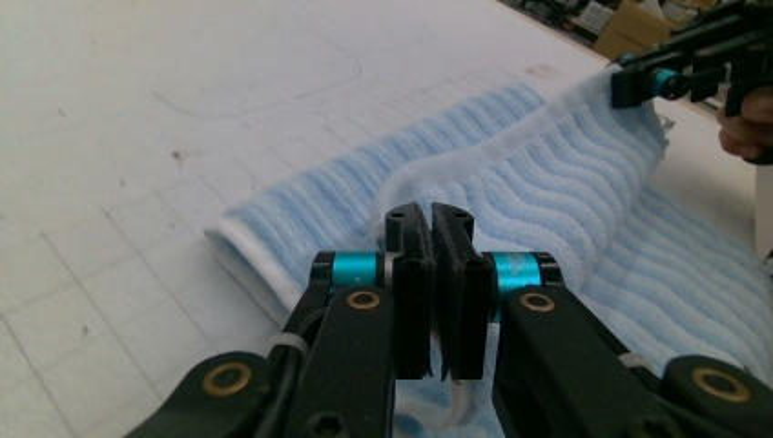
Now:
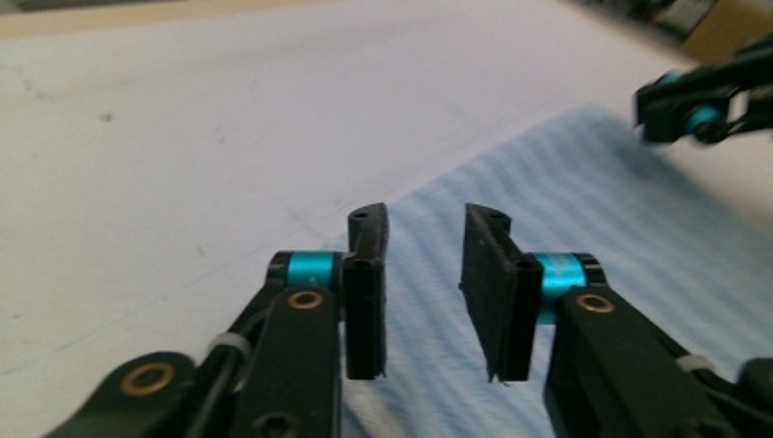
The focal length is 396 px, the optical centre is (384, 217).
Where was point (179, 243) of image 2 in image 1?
[41, 106]
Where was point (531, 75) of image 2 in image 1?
[408, 25]
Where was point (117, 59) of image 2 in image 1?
out of view
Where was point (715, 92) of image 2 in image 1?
moved
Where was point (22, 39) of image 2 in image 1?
out of view
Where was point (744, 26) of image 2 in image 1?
[638, 30]
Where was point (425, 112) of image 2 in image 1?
[299, 40]
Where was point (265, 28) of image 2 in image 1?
out of view
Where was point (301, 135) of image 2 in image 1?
[175, 45]
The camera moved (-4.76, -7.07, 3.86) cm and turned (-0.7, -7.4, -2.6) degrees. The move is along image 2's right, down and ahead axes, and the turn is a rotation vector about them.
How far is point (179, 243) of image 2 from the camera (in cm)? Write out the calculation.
Match in image 1: (41, 106)
Lens distortion: small
Corrected for the turn = (41, 106) rotated by (0.7, 7.4, 2.6) degrees = (126, 98)
Shift in y = 98 - 243 = -145 px
Pixels from centre = 98 - 217 = -119 px
Depth = (focal length * move down - pixels from centre * move ahead) / shift = (396 * (-7.07) - (-119) * 3.86) / (-145) = (-2799.72 - (-459.34)) / (-145) = -2340.38 / (-145) = 16.1 cm
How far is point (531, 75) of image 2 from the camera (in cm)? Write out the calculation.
Match in image 1: (408, 25)
Lens distortion: small
Corrected for the turn = (408, 25) rotated by (0.7, 7.4, 2.6) degrees = (469, 18)
Shift in x = 469 - 531 = -62 px
Pixels from centre = 469 - 384 = 85 px
Depth = (focal length * move right - pixels from centre * move ahead) / shift = (396 * (-4.76) - 85 * 3.86) / (-62) = (-1884.96 - 328.1) / (-62) = -2213.06 / (-62) = 35.7 cm
